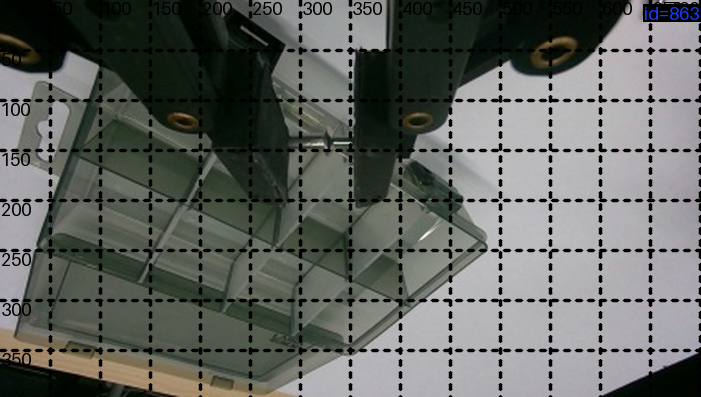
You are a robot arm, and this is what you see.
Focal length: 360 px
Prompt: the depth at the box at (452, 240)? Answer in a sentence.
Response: The depth is 21.8 cm.

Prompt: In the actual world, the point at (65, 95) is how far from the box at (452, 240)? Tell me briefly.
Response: roughly 20.1 cm

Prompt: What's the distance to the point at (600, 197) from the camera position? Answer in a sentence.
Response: I'd estimate 23.8 cm.

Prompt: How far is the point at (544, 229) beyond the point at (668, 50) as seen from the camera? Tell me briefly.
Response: 6.9 cm, approximately.

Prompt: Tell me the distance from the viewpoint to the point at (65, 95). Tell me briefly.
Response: Close to 13.9 cm.

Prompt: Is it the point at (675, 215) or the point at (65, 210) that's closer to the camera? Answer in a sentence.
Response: I'd say the point at (65, 210).

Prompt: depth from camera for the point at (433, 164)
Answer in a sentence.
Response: I'd say 21.2 cm.

